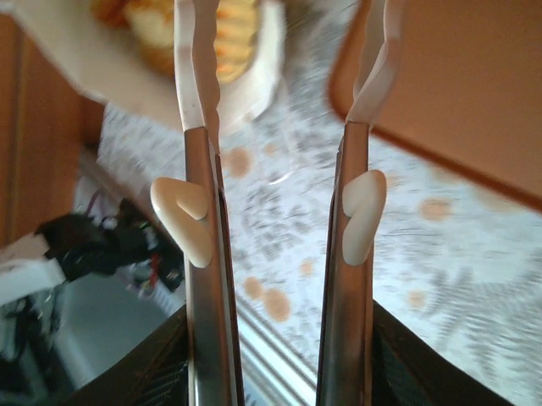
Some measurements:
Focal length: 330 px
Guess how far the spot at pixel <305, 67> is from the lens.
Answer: Roughly 344 millimeters from the viewpoint.
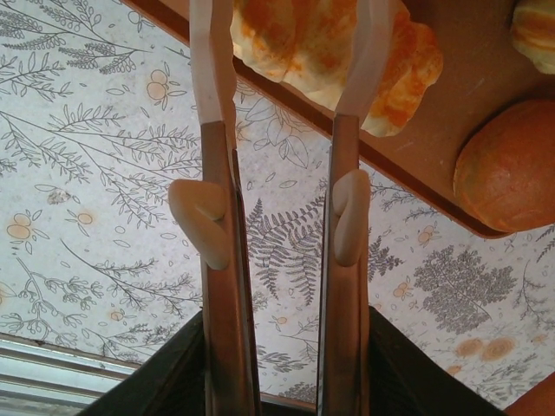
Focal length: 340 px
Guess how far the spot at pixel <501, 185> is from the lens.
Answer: Roughly 208 millimeters from the viewpoint.
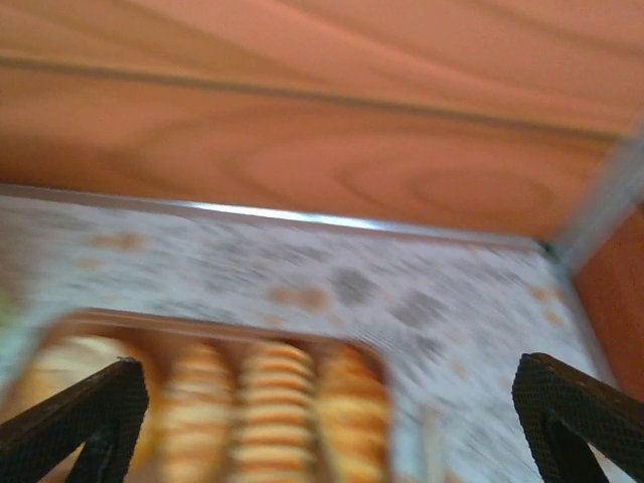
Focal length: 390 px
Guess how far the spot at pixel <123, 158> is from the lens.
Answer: Roughly 563 millimeters from the viewpoint.
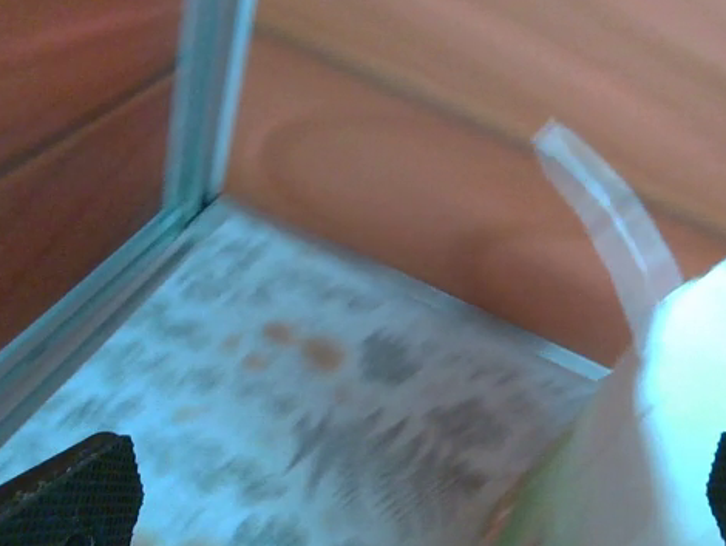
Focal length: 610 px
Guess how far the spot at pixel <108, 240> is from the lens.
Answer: Roughly 557 millimeters from the viewpoint.
